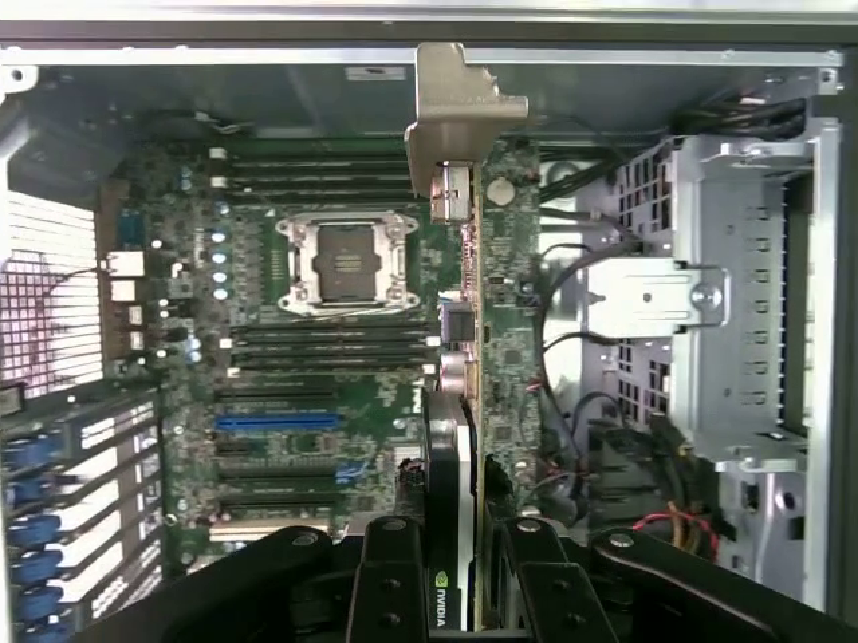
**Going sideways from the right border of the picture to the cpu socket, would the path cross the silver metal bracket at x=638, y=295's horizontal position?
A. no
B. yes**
B.

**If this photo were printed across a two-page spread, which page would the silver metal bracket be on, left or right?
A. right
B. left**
A.

